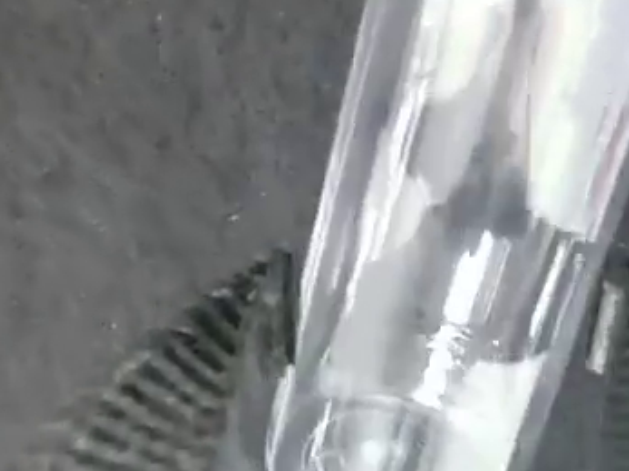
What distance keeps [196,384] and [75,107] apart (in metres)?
0.076

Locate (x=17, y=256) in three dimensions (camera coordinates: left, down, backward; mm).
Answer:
(59, 4, -172)

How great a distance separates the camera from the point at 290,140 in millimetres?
156

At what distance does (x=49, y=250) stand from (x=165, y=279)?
0.024 meters

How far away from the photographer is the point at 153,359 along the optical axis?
0.108 meters

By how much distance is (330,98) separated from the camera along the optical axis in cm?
15.1

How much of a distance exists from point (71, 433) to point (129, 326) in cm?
7.8

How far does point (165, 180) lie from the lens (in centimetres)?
16.3

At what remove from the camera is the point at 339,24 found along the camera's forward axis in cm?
14.6

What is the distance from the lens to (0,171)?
0.545ft

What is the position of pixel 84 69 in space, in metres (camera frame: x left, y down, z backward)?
(0.043, -0.031, -0.157)

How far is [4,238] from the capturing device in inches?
6.74

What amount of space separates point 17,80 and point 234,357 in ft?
0.266

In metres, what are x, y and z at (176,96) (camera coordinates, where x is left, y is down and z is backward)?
(0.026, -0.026, -0.156)

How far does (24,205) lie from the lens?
168 mm

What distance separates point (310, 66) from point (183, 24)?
0.024 m

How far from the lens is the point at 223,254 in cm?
16.6
